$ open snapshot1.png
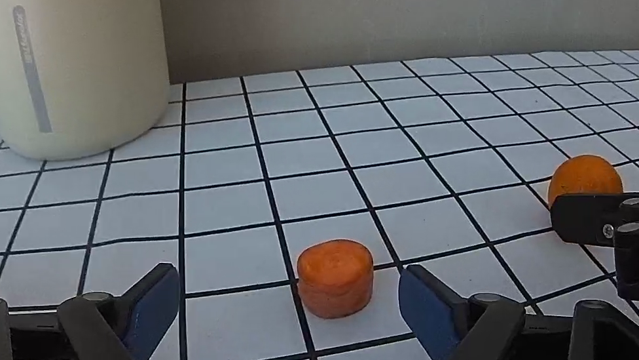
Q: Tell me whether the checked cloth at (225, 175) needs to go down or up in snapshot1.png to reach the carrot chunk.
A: down
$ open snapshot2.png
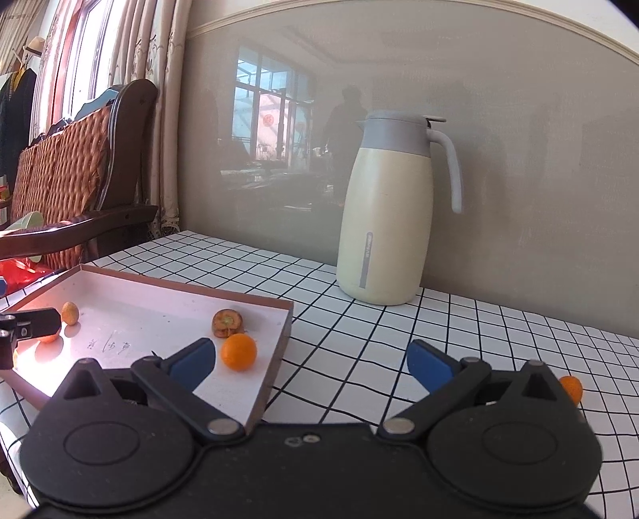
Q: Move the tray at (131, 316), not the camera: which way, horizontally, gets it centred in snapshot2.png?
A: right
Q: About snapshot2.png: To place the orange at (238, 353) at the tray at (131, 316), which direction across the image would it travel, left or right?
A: left
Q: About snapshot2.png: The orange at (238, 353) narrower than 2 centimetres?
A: no
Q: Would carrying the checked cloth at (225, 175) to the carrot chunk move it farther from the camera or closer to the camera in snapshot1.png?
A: closer
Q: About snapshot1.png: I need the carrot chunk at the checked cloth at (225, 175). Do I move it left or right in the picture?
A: left
